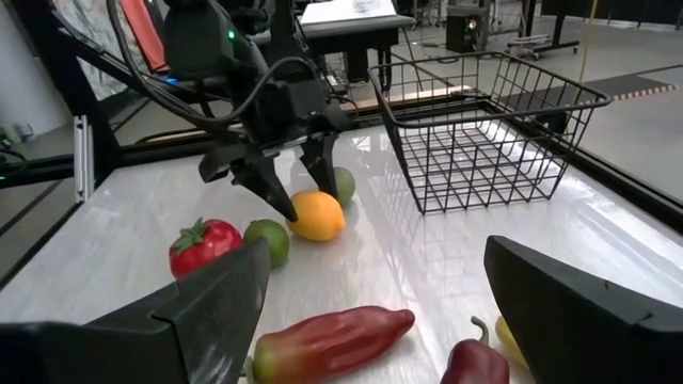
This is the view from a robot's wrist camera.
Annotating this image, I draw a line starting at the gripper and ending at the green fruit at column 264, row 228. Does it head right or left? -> left
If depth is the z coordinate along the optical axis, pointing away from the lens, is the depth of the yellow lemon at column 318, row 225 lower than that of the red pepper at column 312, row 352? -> no
